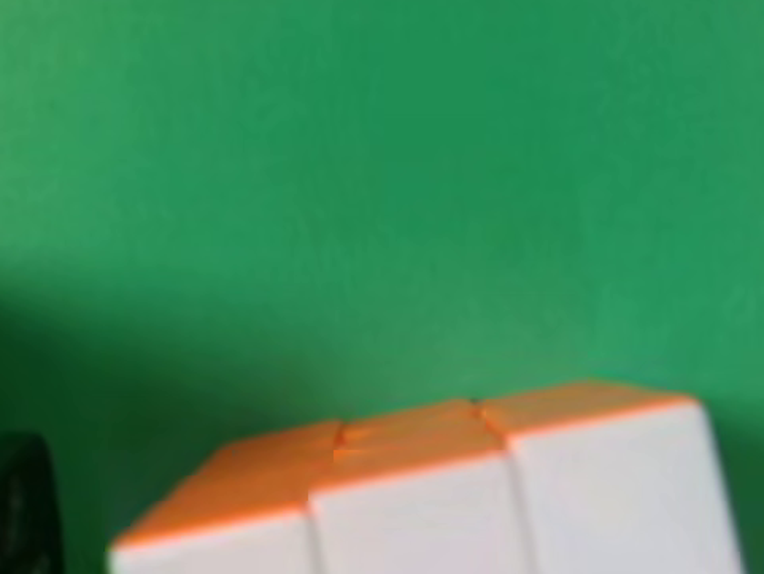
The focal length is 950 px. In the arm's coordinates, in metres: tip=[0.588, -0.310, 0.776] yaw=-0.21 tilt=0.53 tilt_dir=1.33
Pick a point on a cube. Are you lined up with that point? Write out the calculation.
Cube: at (464, 515)
Going straight down, the gripper lands at: (418, 472)
Offset right in the image ≈ 0.002 m
Offset up in the image ≈ -0.002 m
Image right, in the arm's axes = (cos(yaw), sin(yaw)) = (cos(-0.21), sin(-0.21)) = (0.978, -0.208)
Image up, in the arm's axes = (-sin(yaw), cos(yaw)) = (0.208, 0.978)
Move = offset right × image right + offset up × image up = 0.002 × (0.978, -0.208) + (-0.002) × (0.208, 0.978) = (0.002, -0.002) m
New position = tip + move = (0.588, -0.310) + (0.002, -0.002) = (0.590, -0.312) m
Distance to move = √(0.002² + (-0.002)²) = 0.003 m
Lined up (within 0.02 m)? 0.003 < 0.02, so yes
